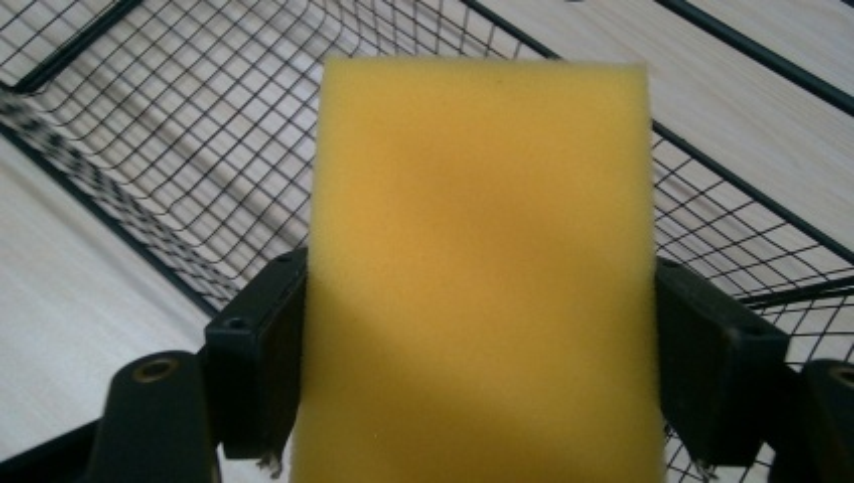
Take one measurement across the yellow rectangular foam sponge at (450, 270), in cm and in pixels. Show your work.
Real size ≈ 6.5 cm
Edges: (309, 270), (653, 270)
Apparent size = 653 - 309 = 344 px
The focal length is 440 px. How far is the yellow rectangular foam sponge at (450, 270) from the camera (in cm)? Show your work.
Depth = focal length · real size / apparent size = 440 · 6.5 / 344 = 8.3 cm
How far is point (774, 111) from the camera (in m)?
0.240
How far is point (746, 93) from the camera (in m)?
0.242
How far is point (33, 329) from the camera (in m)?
0.208
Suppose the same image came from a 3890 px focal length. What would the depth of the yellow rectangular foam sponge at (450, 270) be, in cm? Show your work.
Depth = focal length · real size / apparent size = 3890 · 6.5 / 344 = 73.5 cm
